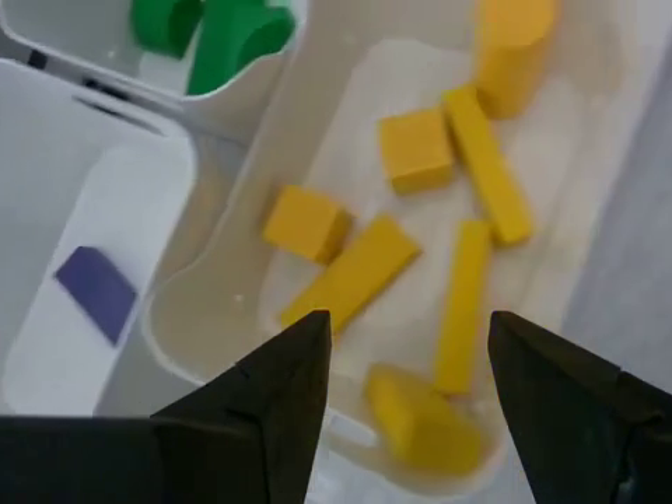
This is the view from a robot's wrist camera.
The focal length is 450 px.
A straight line from the single purple block seen at (95, 291) to the yellow bin seen at (324, 140) would be 6.0 inches long.
The single purple block seen at (95, 291) sits 10.1 inches from the camera.
The direct distance between the spot at (366, 441) and the spot at (556, 206) works out to 5.5 inches.
